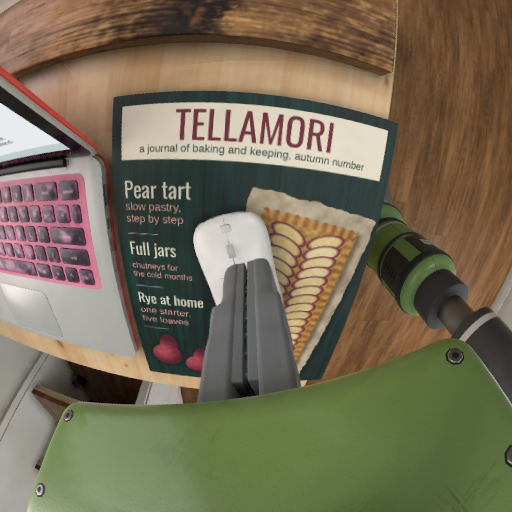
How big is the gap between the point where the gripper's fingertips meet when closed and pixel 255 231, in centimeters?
3.8

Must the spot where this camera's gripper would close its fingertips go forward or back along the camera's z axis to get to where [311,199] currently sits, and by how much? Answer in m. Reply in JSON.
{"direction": "forward", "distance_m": 0.038}

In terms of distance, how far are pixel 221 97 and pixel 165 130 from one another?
1.84 inches

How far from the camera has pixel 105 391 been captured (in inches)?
41.89

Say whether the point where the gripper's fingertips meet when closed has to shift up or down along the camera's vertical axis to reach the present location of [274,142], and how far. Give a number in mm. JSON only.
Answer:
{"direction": "up", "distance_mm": 84}

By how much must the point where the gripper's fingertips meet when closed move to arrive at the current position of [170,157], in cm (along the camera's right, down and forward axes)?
(-6.0, -7.6, 2.0)

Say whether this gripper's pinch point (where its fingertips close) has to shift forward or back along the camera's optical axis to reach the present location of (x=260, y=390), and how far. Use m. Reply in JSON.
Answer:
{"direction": "back", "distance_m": 0.089}

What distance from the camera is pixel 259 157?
0.17 metres

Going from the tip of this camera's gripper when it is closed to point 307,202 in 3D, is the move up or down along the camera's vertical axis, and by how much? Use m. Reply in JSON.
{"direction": "up", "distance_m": 0.045}

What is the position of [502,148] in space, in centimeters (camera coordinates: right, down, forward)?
(135.8, -59.2, 79.0)

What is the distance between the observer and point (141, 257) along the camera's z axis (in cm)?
20.2

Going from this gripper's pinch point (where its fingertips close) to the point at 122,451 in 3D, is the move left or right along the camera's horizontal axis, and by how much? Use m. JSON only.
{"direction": "left", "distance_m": 0.025}

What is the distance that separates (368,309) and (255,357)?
51.80 inches

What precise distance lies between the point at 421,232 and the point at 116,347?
1252 mm

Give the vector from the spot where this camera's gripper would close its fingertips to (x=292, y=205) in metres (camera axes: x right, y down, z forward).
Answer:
(0.031, -0.042, 0.040)

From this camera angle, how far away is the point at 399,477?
0.86 inches

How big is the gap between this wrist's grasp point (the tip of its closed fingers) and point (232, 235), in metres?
0.04

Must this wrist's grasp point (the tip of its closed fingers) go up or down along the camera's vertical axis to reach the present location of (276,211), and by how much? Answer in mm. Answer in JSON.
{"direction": "up", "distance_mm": 38}

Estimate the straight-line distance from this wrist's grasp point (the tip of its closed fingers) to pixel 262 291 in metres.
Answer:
0.05

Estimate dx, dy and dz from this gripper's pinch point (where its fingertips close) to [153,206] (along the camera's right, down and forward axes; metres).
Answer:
(-0.078, -0.043, 0.036)
